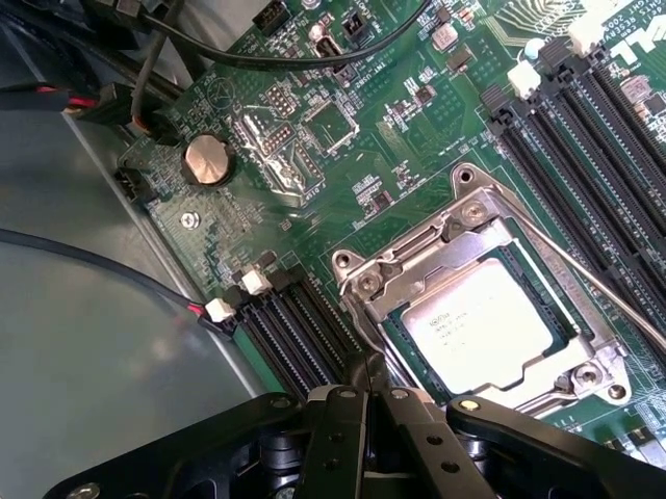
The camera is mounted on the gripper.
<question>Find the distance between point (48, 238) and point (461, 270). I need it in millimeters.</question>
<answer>about 142 mm</answer>
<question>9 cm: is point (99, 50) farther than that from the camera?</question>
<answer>yes</answer>
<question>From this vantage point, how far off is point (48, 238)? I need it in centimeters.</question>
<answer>about 14 cm</answer>
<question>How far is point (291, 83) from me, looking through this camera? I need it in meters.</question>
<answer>about 0.16 m</answer>
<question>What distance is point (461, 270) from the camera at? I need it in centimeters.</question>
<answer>about 15 cm</answer>
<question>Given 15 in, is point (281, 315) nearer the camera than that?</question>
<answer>yes</answer>
